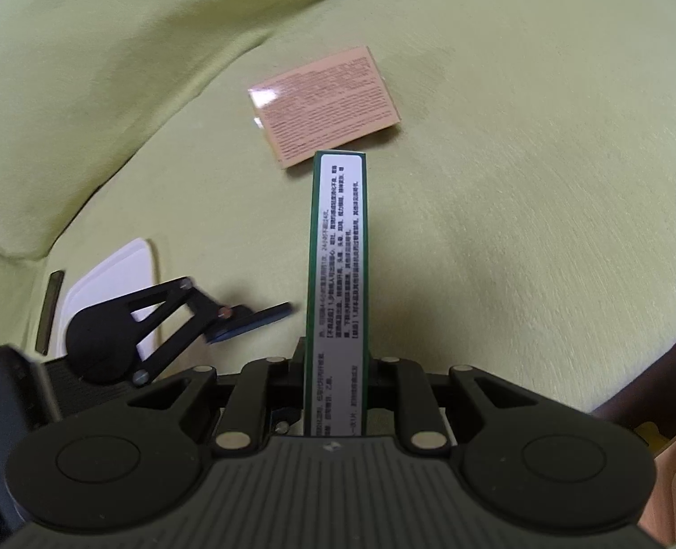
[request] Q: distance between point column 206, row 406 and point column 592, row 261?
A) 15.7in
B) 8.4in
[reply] B
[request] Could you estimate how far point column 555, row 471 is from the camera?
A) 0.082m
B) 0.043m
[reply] B
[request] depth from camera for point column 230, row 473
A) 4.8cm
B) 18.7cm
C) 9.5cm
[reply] A
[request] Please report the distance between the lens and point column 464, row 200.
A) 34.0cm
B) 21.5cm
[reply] B
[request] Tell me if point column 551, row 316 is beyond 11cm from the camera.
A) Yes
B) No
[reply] A
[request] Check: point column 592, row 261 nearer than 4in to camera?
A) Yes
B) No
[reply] B
